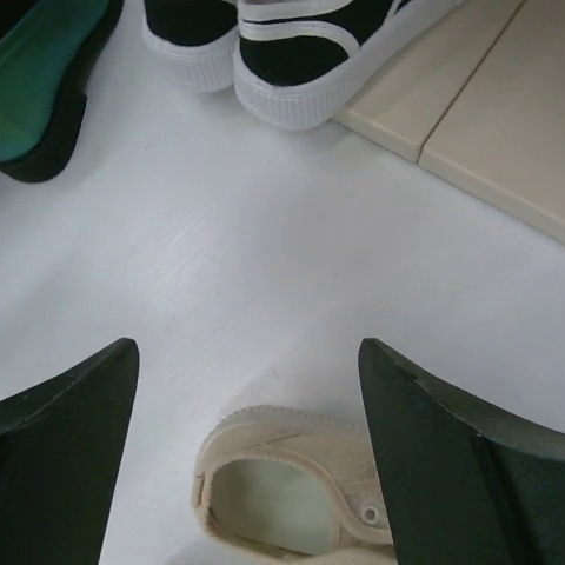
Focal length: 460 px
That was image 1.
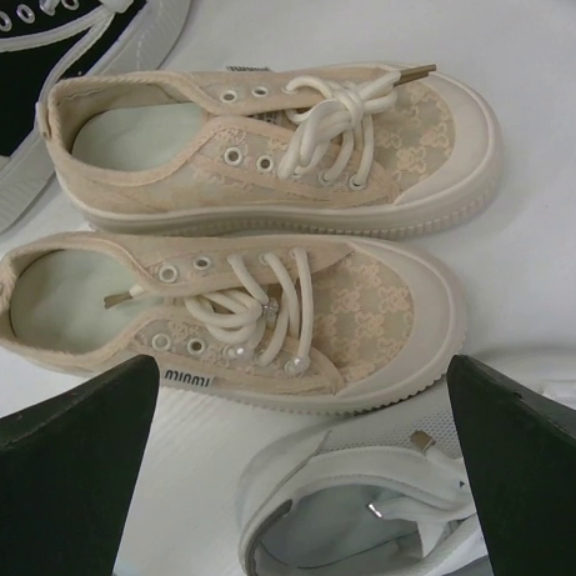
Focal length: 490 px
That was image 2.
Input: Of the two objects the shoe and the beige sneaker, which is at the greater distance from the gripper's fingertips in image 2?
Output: The shoe
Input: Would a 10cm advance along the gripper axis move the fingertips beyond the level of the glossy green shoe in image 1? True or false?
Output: False
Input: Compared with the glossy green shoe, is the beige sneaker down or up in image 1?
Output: Down
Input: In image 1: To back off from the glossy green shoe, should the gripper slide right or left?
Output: Right
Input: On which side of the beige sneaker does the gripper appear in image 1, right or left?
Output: Left
